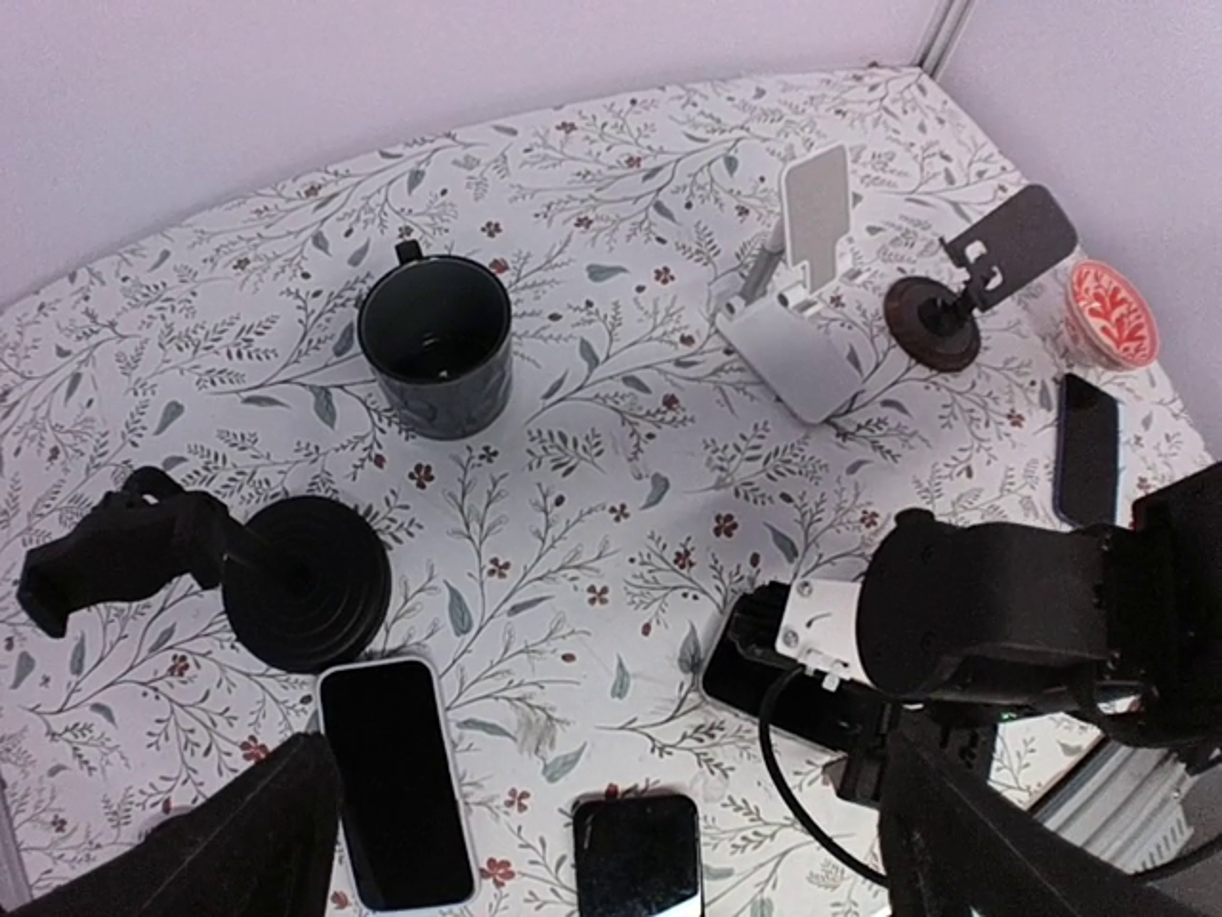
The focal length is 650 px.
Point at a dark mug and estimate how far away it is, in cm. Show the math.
Pixel: (434, 316)
Edge pixels: (434, 256), (434, 438)
Size in the image = 438 - 256 = 182 px
Physical size: about 11.2 cm
Depth = focal length * physical size / size in the image = 650 * 11.2 / 182 = 40.0 cm
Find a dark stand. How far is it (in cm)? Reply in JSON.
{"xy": [1028, 234], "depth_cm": 39.3}
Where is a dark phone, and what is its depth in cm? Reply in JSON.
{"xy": [634, 845], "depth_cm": 32.1}
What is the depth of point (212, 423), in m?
0.41
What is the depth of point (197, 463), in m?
0.40
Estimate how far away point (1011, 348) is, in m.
0.49
